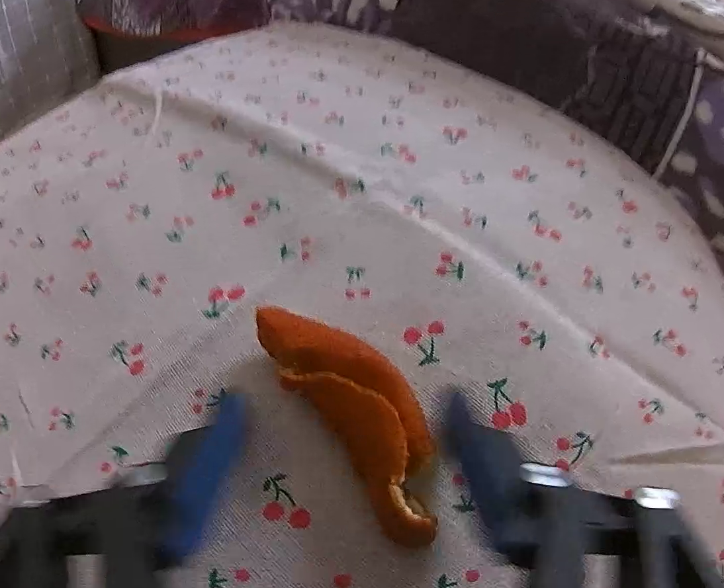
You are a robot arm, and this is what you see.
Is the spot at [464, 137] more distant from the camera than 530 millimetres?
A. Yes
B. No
B.
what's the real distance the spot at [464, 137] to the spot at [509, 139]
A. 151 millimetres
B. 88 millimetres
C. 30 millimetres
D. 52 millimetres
C.
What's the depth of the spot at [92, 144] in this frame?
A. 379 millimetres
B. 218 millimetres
B.
